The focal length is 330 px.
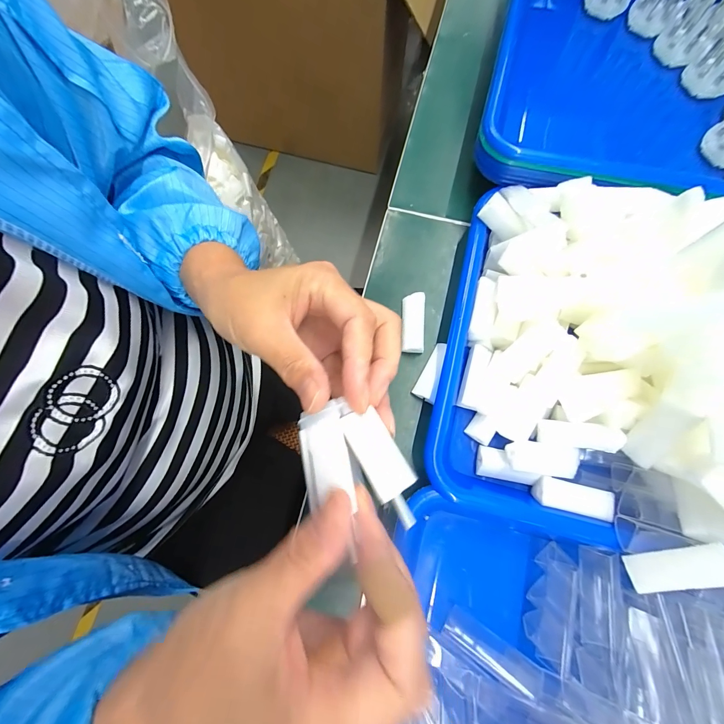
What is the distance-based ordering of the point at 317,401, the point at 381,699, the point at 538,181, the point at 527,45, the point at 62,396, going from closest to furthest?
1. the point at 381,699
2. the point at 317,401
3. the point at 62,396
4. the point at 538,181
5. the point at 527,45

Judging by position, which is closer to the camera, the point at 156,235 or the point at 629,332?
the point at 629,332

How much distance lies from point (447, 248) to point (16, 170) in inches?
10.39

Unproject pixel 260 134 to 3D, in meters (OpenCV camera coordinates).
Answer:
(-0.353, -0.791, 1.140)

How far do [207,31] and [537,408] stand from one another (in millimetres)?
1231

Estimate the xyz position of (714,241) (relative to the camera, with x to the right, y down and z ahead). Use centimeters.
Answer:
(18.4, -6.3, 17.1)

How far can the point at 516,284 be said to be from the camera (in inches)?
8.85

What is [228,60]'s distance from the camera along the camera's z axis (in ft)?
3.044

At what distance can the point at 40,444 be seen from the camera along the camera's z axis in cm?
17.6

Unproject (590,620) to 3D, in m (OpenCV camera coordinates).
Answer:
(0.139, 0.157, 0.199)

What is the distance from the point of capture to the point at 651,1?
0.938ft

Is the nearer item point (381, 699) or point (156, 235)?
point (381, 699)

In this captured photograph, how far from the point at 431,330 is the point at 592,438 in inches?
5.14

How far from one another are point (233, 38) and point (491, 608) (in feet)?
4.250

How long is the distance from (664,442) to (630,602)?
3.86 inches

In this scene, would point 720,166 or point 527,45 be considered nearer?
point 720,166

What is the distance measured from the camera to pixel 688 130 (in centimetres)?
31.1

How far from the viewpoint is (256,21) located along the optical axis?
2.748ft

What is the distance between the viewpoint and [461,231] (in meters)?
0.289

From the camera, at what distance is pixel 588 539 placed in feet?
0.657

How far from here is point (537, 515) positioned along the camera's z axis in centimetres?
20.4

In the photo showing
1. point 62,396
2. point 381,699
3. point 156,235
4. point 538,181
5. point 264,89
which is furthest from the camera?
point 264,89

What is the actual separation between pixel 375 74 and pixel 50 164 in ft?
3.686
